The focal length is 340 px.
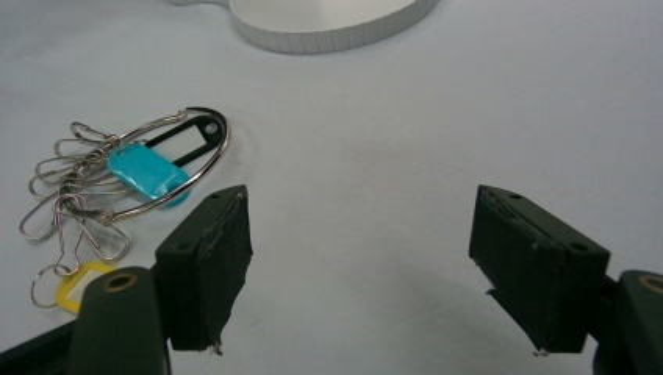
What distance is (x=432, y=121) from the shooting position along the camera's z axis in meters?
0.178

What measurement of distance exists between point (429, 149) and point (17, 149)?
0.258m

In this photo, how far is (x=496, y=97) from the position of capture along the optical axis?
0.593 feet

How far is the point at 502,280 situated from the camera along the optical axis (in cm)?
8.3

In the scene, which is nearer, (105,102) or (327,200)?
(327,200)

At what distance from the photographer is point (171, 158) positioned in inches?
7.49

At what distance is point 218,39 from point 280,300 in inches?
8.44

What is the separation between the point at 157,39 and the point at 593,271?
1.045 feet

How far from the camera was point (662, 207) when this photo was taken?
0.134 meters

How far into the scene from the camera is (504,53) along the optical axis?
20.0 cm

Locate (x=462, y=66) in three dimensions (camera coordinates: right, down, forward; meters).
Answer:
(0.077, -0.071, 0.200)

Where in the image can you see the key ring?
(133, 175)

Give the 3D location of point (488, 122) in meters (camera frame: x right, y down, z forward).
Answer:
(0.080, -0.033, 0.172)

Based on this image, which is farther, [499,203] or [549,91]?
[549,91]

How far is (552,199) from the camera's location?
0.142 m

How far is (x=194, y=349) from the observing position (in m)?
0.068

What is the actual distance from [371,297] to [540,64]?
0.163 m
